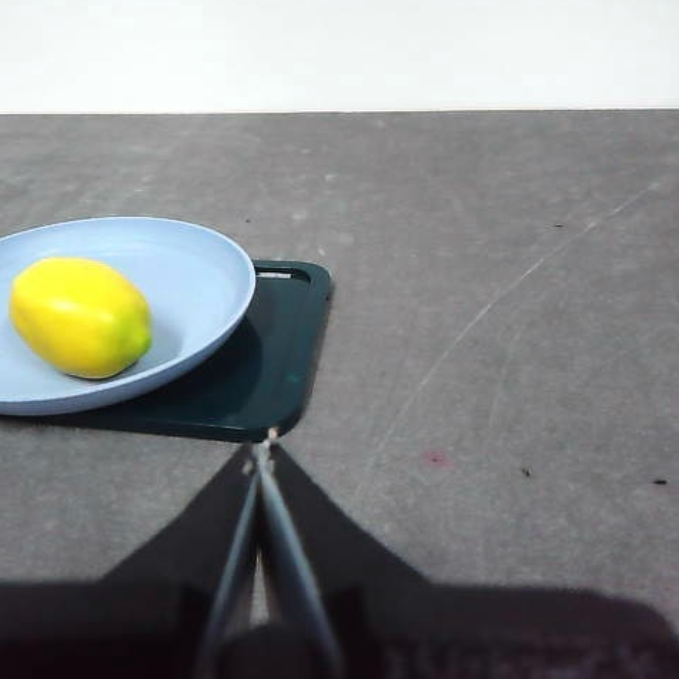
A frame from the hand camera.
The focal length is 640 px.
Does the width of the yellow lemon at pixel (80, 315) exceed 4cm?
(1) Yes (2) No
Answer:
1
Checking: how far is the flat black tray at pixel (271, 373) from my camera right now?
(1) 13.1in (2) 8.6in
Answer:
1
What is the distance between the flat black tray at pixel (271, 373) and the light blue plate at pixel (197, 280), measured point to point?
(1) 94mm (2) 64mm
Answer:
1
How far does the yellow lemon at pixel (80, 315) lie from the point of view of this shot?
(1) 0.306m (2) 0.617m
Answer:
1
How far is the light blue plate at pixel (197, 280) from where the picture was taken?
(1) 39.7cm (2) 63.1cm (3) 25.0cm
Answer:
1
